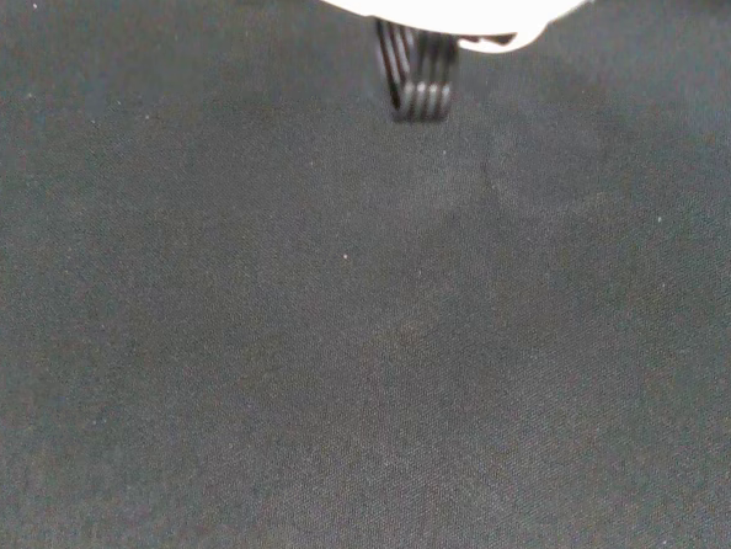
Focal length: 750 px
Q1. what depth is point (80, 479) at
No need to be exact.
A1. Roughly 23 cm.

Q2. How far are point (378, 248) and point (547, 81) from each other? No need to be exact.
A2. I get 7 cm.

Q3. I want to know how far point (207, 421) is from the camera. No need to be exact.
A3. Maybe 22 cm.

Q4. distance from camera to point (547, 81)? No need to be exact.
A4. Point (547, 81) sits about 23 cm away.

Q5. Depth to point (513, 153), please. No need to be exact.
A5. That's 22 cm.

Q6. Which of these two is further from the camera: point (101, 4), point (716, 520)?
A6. Point (101, 4) is the more distant one.

